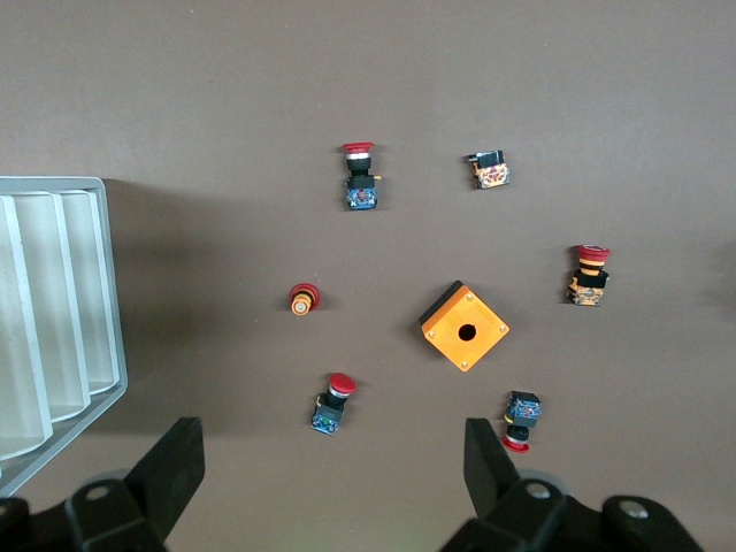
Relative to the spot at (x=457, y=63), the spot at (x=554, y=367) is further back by 4 inches.
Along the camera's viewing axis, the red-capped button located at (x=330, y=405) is 23 inches out.
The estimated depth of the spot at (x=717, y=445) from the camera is 26 inches.
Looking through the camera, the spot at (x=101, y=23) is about 20 inches away.
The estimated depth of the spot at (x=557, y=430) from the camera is 25 inches.
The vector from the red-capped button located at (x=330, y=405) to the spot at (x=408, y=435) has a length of 5 inches.
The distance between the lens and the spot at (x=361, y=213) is 22 inches.
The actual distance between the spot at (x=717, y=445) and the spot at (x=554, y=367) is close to 11 inches.
